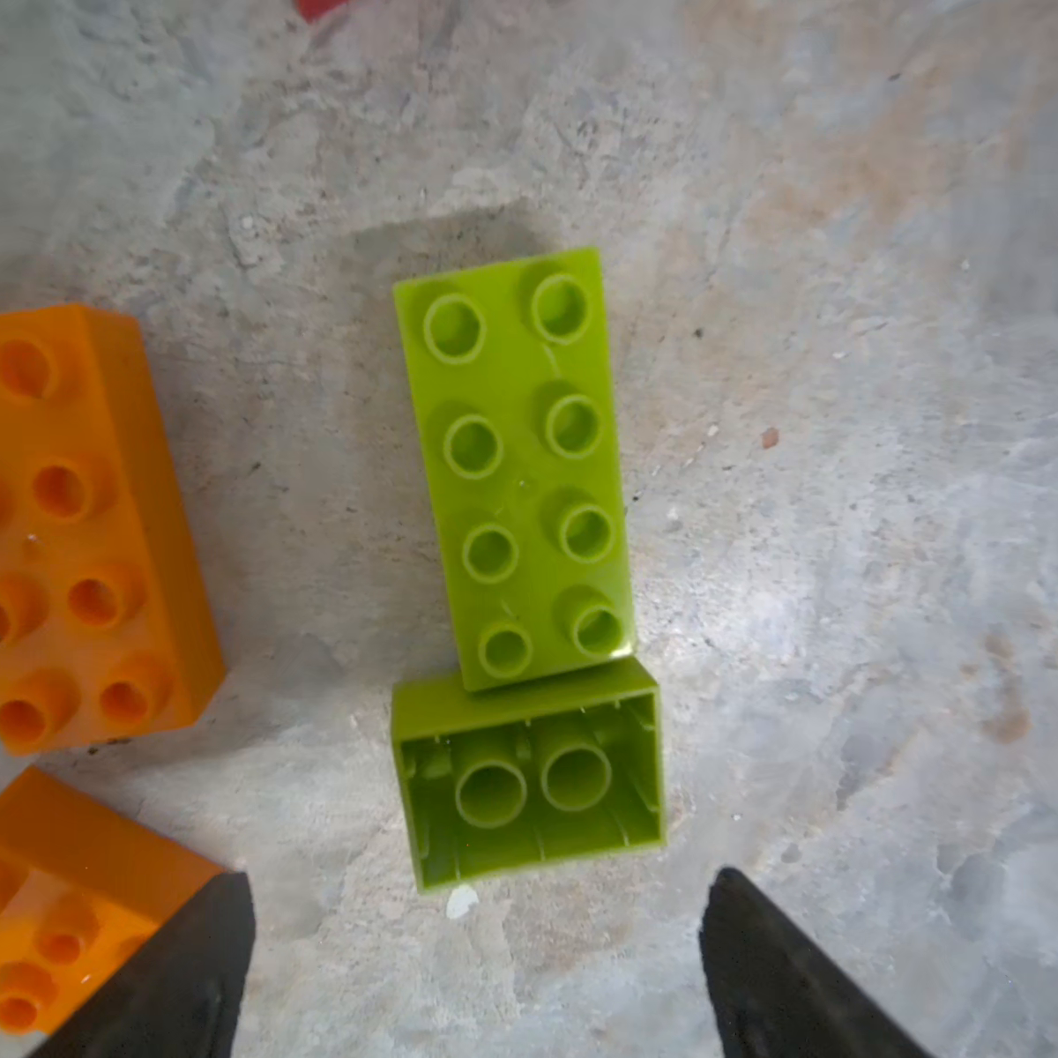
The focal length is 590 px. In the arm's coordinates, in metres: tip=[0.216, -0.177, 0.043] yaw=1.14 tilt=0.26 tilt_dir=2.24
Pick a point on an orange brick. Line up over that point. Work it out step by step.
Orange brick: pixel (17, 402)
Going straight down, the gripper lands at: (473, 850)
Gap right in the picture ≈ -0.061 m
Gap up in the picture ≈ 0.072 m
Picture right, in the arm's axes = (cos(yaw), sin(yaw)) = (cos(1.14), sin(1.14)) = (0.418, 0.909)
Picture up, in the arm's axes = (-sin(yaw), cos(yaw)) = (-0.909, 0.418)
Move = gap right × picture right + gap up × picture up = -0.061 × (0.418, 0.909) + 0.072 × (-0.909, 0.418) = (-0.091, -0.025) m
Target = tip + move = (0.216, -0.177) + (-0.091, -0.025) = (0.125, -0.202) m
Length of the move = √((-0.091)² + (-0.025)²) = 0.094 m
Lined up before the move (within 0.02 m)? 0.094 ≥ 0.02, so no
